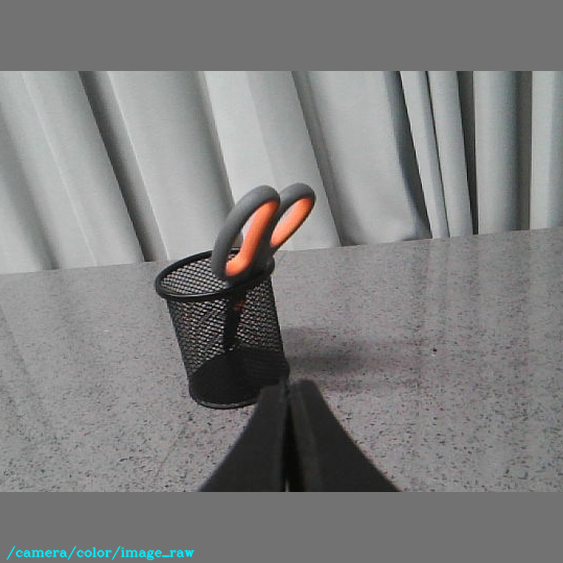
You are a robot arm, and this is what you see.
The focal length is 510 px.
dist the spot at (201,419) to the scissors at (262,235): 150mm.
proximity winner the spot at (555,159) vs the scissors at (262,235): The scissors at (262,235).
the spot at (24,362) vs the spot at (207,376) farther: The spot at (24,362).
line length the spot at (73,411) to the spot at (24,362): 131mm.
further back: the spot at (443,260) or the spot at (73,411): The spot at (443,260).
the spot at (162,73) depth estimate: 636mm.
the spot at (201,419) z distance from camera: 374mm.
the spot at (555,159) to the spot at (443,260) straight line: 182mm.
